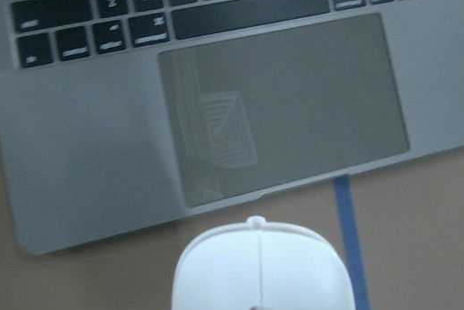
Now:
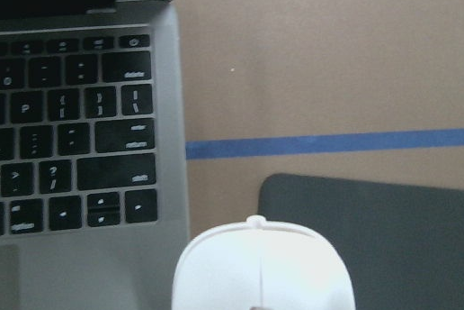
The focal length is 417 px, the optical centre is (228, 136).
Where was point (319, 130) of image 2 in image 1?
out of view
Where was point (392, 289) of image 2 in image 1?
out of view
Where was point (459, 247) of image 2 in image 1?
out of view
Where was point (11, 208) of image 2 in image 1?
out of view
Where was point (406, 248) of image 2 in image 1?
out of view
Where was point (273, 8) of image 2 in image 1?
out of view
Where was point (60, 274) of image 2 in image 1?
[414, 34]
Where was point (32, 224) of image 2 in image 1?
out of view
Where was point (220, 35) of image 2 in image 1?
out of view
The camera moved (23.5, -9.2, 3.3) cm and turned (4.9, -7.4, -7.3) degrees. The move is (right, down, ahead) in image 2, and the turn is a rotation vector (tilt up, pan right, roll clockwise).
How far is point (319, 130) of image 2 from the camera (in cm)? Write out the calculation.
Match in image 1: out of view, so can't triangulate
Depth ≈ 23.4 cm
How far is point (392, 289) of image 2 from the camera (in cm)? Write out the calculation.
Match in image 1: out of view, so can't triangulate
Depth ≈ 22.3 cm
